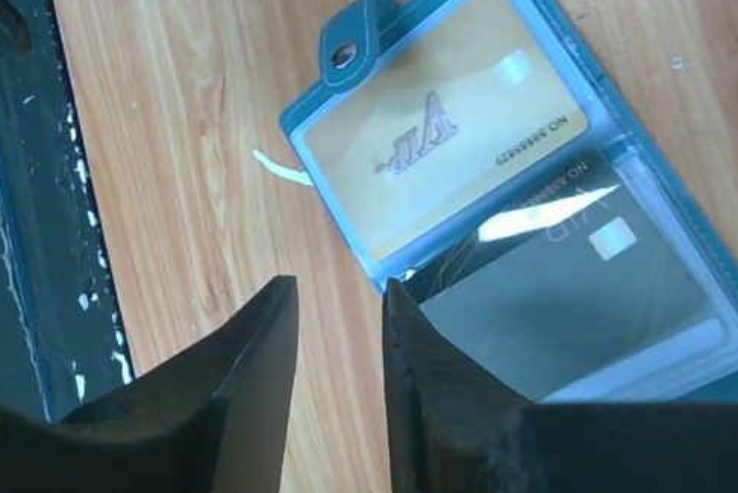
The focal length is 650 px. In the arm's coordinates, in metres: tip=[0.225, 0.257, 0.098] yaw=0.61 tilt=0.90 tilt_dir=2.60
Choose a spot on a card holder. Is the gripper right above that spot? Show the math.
Card holder: at (506, 199)
Going straight down, the gripper lands at: (443, 253)
Error right in the picture ≈ 0.020 m
Error up in the picture ≈ 0.019 m
Picture right, in the arm's axes = (cos(yaw), sin(yaw)) = (cos(0.61), sin(0.61)) = (0.820, 0.573)
Picture up, in the arm's axes = (-sin(yaw), cos(yaw)) = (-0.573, 0.820)
Move = error right × picture right + error up × picture up = 0.020 × (0.820, 0.573) + 0.019 × (-0.573, 0.820) = (0.006, 0.027) m
Target = tip + move = (0.225, 0.257) + (0.006, 0.027) = (0.231, 0.284) m
Length of the move = √(0.006² + 0.027²) = 0.028 m
Lined up (within 0.02 m)? 0.028 ≥ 0.02, so no
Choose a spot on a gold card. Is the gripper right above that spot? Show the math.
Gold card: at (467, 108)
Going straight down, the gripper lands at: (443, 253)
Error right in the picture ≈ 0.007 m
Error up in the picture ≈ 0.047 m
Picture right, in the arm's axes = (cos(yaw), sin(yaw)) = (cos(0.61), sin(0.61)) = (0.820, 0.573)
Picture up, in the arm's axes = (-sin(yaw), cos(yaw)) = (-0.573, 0.820)
Move = error right × picture right + error up × picture up = 0.007 × (0.820, 0.573) + 0.047 × (-0.573, 0.820) = (-0.021, 0.043) m
Target = tip + move = (0.225, 0.257) + (-0.021, 0.043) = (0.204, 0.300) m
Length of the move = √((-0.021)² + 0.043²) = 0.048 m
Lined up (within 0.02 m)? 0.048 ≥ 0.02, so no
